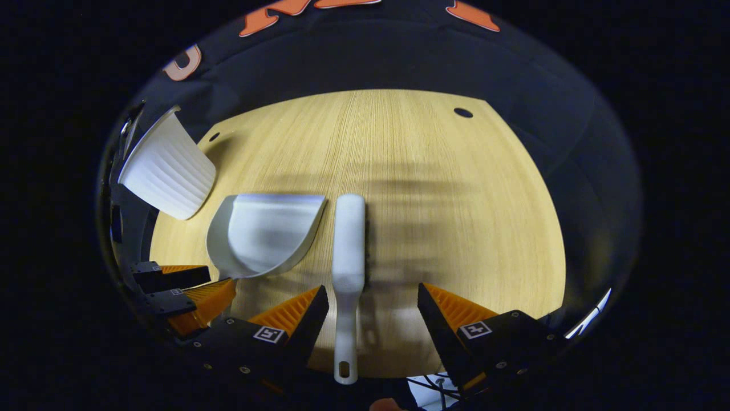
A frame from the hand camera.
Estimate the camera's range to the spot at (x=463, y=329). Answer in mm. 64
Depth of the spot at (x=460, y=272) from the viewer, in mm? 189
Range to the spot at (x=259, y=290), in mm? 193
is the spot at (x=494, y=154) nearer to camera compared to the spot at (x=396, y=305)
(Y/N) N
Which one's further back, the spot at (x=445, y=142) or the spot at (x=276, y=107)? spot at (x=276, y=107)
